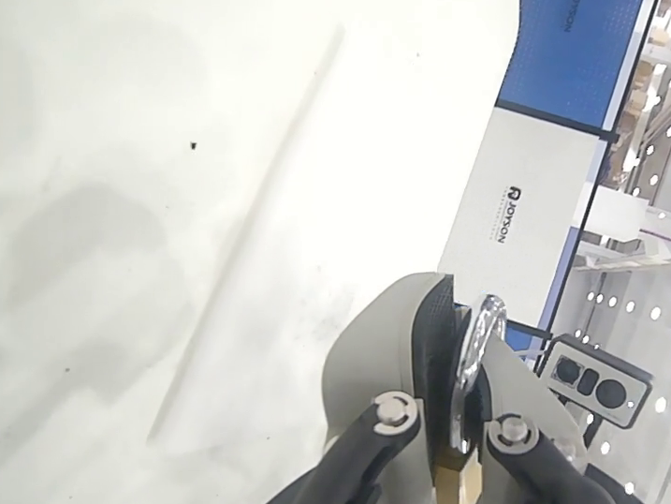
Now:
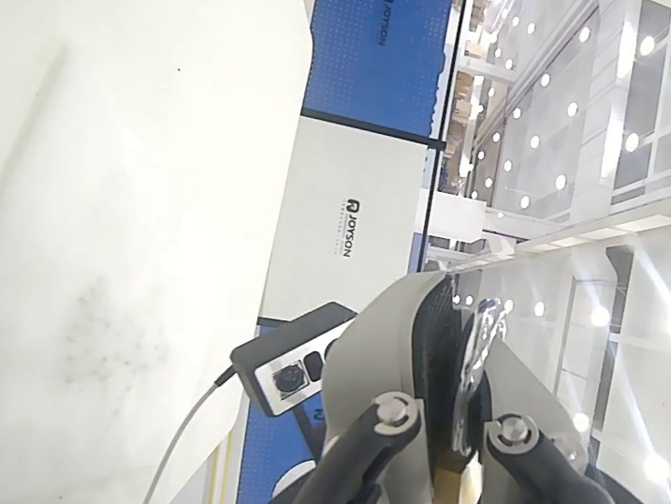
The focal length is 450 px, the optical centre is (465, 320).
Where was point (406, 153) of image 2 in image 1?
[575, 143]
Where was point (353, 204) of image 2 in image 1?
[514, 192]
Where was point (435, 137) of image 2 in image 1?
[608, 128]
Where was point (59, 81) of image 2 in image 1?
[335, 63]
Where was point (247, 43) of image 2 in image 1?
[472, 30]
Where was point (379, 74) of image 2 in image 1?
[559, 61]
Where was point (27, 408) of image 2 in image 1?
[264, 361]
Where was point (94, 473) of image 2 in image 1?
[295, 422]
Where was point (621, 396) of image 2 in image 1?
out of view
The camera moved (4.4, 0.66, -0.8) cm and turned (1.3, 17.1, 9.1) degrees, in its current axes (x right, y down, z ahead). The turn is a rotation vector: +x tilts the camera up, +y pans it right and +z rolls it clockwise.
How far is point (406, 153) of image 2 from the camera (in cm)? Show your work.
Match in image 1: (575, 143)
Lens distortion: small
Without the rotation = (575, 143) rotated by (-1.3, -17.1, -9.1) degrees = (411, 154)
Disparity in x = 411 - 406 = 5 px, too small to triangulate
Depth ≈ 292.6 cm
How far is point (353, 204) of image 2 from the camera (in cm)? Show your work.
Match in image 1: (514, 192)
Lens distortion: small
Without the rotation = (514, 192) rotated by (-1.3, -17.1, -9.1) degrees = (359, 205)
Disparity in x = 359 - 353 = 6 px, too small to triangulate
Depth ≈ 290.6 cm
